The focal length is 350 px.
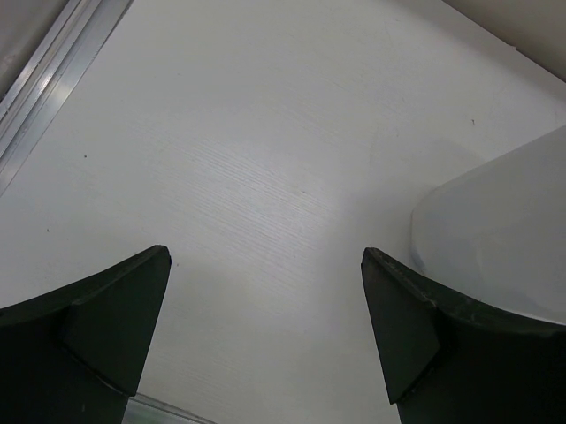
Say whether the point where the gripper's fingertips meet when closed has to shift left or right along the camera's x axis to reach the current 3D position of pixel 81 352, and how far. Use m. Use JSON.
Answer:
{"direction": "left", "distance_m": 0.043}

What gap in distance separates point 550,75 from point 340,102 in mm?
400

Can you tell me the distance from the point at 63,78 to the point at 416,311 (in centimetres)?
46.8

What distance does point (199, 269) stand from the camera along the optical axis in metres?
0.409

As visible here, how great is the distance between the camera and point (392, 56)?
1.683 feet

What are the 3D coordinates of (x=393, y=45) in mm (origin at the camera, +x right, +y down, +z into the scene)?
(175, -255, 517)

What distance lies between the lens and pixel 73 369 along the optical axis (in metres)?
0.084

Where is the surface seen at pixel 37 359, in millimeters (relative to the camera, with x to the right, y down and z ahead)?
(-49, 30, 71)

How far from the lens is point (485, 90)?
547 millimetres

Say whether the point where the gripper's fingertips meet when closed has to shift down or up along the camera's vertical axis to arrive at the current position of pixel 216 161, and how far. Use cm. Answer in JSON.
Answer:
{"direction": "up", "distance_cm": 8.4}

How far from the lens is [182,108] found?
0.430 m

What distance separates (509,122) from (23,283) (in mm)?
706

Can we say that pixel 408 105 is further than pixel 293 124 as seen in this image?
Yes

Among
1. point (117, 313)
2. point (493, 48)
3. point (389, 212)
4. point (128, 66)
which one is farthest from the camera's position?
point (493, 48)

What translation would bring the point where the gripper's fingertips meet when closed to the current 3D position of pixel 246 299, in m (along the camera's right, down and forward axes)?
(-0.031, 0.085, 0.268)

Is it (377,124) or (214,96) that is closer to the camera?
(214,96)

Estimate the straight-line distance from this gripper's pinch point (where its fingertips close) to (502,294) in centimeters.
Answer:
28.6

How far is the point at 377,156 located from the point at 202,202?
0.248 metres

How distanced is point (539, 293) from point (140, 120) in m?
0.443

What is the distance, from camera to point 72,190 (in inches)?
15.31

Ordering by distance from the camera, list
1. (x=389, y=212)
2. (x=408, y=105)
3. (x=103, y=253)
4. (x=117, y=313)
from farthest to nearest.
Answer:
(x=408, y=105)
(x=389, y=212)
(x=103, y=253)
(x=117, y=313)

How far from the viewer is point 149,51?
42.9 cm

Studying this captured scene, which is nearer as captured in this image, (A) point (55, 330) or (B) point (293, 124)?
(A) point (55, 330)

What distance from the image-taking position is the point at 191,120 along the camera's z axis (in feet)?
1.410

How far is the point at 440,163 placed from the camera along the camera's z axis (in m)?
0.508

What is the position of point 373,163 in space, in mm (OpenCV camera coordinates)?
(135, -72, 482)

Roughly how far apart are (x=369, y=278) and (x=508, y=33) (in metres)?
0.641
